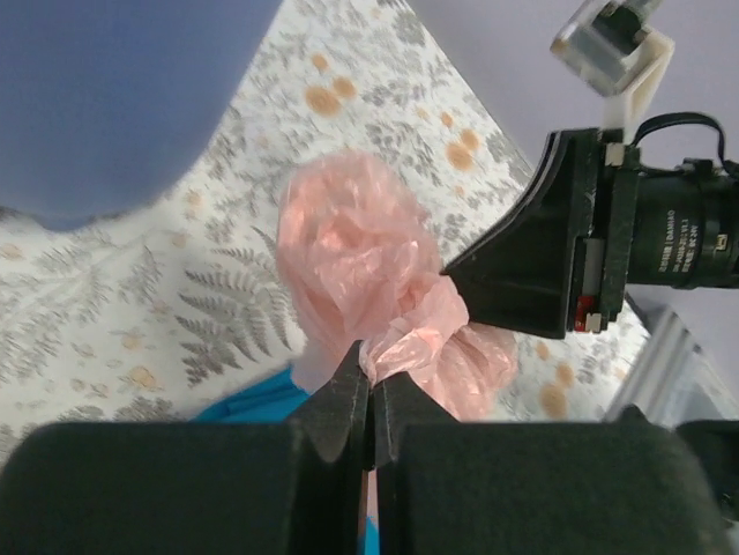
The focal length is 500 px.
The bin wall seen at <65, 93> sits 217 millimeters from the camera.
The distance between the lens and the spot at <586, 24> is 219 millimeters.
In the depth comparison of the spot at <729, 176> and the spot at <231, 88>, the closer one is the spot at <729, 176>.
The photo places the spot at <253, 205> at a depth of 439 millimeters.
In this photo, of the spot at <381, 406> and the spot at <454, 50>, the one closer to the camera is the spot at <381, 406>.
